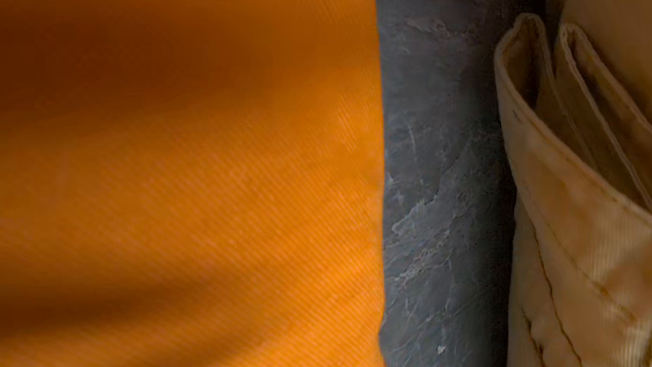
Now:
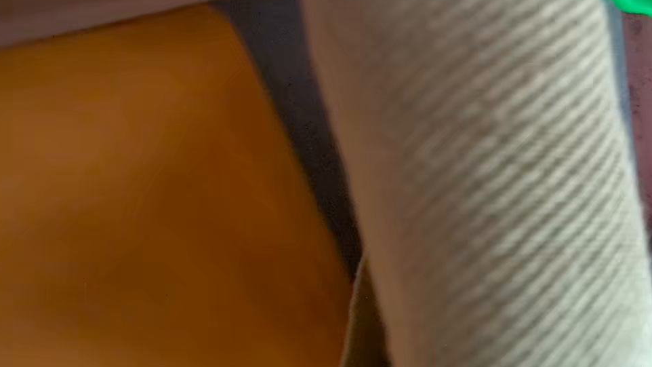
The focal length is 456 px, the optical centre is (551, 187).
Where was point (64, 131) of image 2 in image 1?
out of view
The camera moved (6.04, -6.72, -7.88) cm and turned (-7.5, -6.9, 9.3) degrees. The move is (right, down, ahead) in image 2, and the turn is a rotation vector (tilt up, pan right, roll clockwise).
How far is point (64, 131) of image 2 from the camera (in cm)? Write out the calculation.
In image 1: out of view, so can't triangulate
Estimated depth ≈ 13.2 cm
